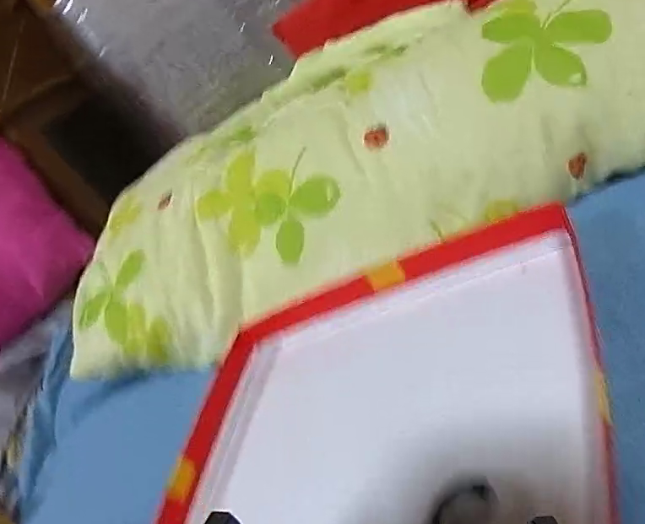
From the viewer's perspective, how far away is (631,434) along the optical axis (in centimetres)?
18.1

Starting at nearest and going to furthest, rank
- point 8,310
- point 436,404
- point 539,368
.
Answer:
point 539,368
point 436,404
point 8,310

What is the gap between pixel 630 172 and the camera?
1.017 feet

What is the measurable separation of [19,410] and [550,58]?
2.589ft

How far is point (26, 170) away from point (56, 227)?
162 millimetres

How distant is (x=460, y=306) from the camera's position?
30.3cm

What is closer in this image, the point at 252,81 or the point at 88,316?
the point at 88,316

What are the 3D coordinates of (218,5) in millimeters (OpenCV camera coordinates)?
(-205, -503, 901)

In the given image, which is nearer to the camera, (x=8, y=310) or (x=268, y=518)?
(x=268, y=518)

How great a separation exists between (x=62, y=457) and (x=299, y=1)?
0.833m

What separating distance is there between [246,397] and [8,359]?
619 millimetres

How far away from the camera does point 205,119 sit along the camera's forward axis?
1068mm

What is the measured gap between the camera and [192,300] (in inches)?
17.78

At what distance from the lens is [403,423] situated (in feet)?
0.852

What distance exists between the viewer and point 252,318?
437 millimetres

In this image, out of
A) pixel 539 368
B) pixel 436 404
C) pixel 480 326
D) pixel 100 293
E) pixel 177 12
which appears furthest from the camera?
pixel 177 12

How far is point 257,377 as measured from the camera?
390 millimetres

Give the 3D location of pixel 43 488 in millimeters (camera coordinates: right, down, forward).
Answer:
(-358, 257, 534)

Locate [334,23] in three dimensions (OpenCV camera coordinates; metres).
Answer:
(0.011, -0.416, 0.829)

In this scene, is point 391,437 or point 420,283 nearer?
point 391,437

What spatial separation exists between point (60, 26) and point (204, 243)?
0.846 m

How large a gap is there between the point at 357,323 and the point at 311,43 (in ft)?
2.221

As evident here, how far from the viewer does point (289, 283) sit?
0.419 m
